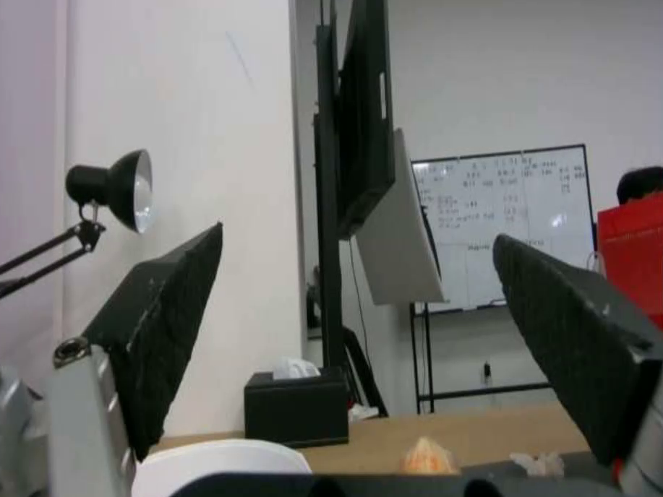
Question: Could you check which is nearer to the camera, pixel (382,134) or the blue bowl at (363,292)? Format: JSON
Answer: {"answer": null}

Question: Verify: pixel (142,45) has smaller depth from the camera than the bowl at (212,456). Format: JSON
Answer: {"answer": false}

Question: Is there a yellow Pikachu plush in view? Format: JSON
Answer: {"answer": false}

